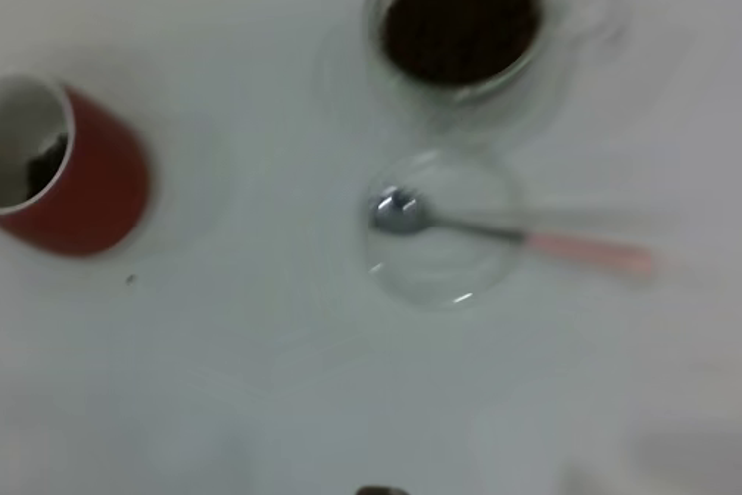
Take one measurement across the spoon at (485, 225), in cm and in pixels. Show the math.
Actual span ≈ 14.3 cm
Endpoints: (369, 206), (651, 254)
Apparent span = √((651 − 369)² + (254 − 206)²) = 286 px
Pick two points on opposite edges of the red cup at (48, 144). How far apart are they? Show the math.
Actual span ≈ 8.3 cm
Endpoints: (15, 234), (69, 89)
Apparent span = √((69 − 15)² + (234 − 89)²) = 155 px
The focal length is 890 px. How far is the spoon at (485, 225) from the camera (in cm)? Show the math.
Distance from the camera = focal length × actual span ÷ apparent span = 890 × 14.3 ÷ 286 = 44.5 cm
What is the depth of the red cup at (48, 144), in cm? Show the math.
Distance from the camera = focal length × actual span ÷ apparent span = 890 × 8.3 ÷ 155 = 47.7 cm
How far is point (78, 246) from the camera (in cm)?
51.6
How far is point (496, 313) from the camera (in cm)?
46.2
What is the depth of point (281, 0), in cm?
52.9
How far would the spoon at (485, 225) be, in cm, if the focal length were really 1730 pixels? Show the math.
Distance from the camera = focal length × actual span ÷ apparent span = 1730 × 14.3 ÷ 286 = 86.5 cm
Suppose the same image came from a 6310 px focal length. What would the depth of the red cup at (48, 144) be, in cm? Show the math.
Distance from the camera = focal length × actual span ÷ apparent span = 6310 × 8.3 ÷ 155 = 337.9 cm
